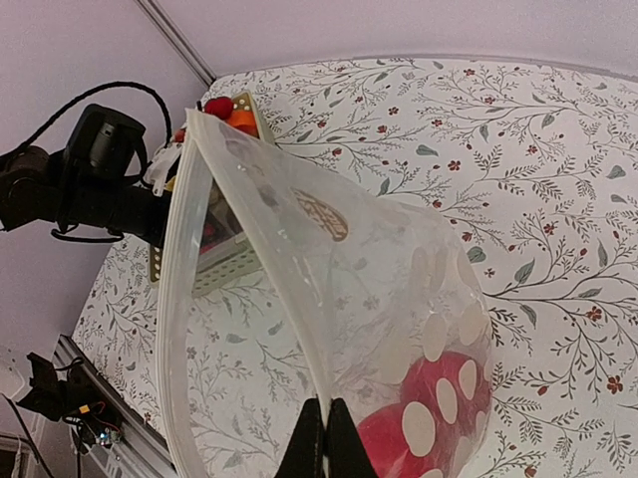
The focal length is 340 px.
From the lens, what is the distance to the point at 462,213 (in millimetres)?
367

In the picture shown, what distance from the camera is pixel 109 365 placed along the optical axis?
0.479 metres

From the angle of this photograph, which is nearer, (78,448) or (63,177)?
(63,177)

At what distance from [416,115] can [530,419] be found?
1.358 feet

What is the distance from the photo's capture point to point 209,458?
13.00 inches

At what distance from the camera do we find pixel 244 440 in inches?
13.11

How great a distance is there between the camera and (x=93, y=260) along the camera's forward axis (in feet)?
2.097

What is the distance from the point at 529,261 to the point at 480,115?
22.3cm

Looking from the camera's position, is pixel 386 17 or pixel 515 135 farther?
pixel 386 17

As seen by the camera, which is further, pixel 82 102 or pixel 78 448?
pixel 82 102

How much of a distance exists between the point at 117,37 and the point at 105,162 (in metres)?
0.524

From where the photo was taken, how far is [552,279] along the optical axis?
0.959 ft

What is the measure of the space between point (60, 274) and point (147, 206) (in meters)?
0.439

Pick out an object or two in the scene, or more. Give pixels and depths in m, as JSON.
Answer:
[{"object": "zipper", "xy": [171, 330], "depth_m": 0.109}]

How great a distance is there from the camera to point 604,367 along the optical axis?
0.230 m

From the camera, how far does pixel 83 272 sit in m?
0.620

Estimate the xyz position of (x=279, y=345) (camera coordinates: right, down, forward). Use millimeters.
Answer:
(-47, 122, 369)

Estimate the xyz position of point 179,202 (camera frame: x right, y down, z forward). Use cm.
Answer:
(-4.5, -1.1, 10.1)
